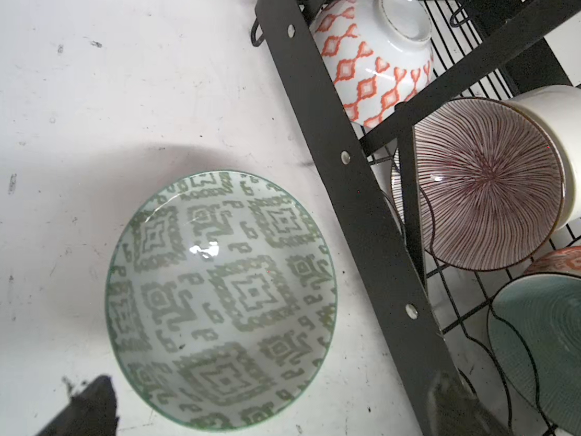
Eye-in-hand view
[request] What lateral direction in this image must the black dish rack at <368, 186> travel to become aligned with the gripper?
[reply] Left.
[request] Moving the green-patterned bowl at <222, 301> toward the black dish rack at <368, 186>: is that a move to the left or to the right in this view?
[reply] Right.
[request] fingertips short of the black dish rack at <368, 186> after moving the gripper 200 mm forward? Write 1 for yes and 0 for no.
[reply] 0
[request] Relative to the photo, should the green-patterned bowl at <222, 301> be pushed down or up so it arrives at the black dish rack at <368, 186>?
[reply] Up.
